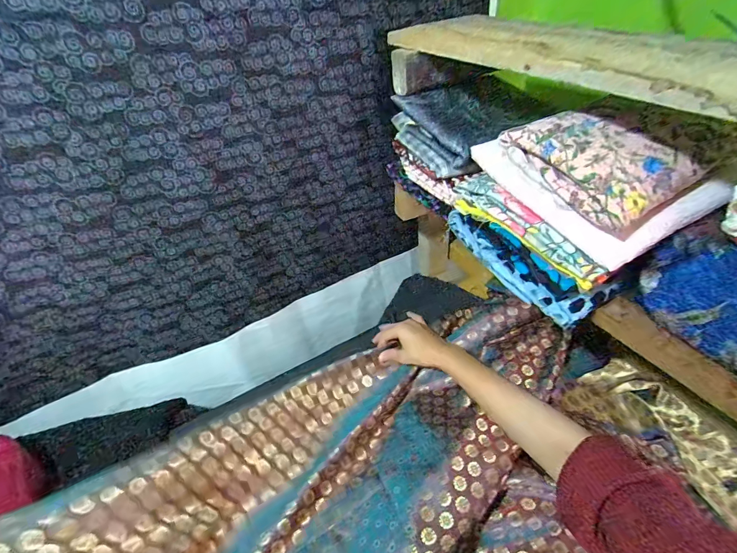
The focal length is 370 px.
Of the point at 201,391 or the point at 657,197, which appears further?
the point at 201,391

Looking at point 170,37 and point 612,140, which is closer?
point 612,140

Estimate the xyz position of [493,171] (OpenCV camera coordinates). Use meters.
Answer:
(0.149, -0.125, 0.436)

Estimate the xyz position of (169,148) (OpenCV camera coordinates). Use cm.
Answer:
(-27.6, -17.7, 50.7)

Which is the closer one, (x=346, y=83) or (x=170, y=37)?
(x=170, y=37)

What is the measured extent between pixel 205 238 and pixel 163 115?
19.4 centimetres

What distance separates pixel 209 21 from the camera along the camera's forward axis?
46.2 centimetres

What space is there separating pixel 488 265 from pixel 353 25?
0.410 metres

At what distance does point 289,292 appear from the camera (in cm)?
76.0

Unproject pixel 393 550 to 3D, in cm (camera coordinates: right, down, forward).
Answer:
(2.6, 29.0, 38.7)

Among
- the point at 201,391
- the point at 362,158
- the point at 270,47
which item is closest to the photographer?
the point at 270,47

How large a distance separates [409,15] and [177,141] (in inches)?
16.09

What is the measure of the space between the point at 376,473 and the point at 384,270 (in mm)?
496

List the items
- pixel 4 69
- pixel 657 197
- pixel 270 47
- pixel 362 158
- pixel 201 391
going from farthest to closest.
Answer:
pixel 201 391
pixel 362 158
pixel 270 47
pixel 4 69
pixel 657 197

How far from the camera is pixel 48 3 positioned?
38.4 cm

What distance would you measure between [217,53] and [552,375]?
2.051 ft

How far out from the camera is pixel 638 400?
498 mm

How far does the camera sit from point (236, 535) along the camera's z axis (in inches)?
17.59

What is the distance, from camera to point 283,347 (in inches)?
33.34

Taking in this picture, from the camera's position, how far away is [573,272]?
368mm

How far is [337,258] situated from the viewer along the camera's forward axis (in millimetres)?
781

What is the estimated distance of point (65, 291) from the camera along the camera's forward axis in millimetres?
557

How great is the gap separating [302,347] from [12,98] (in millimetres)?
633
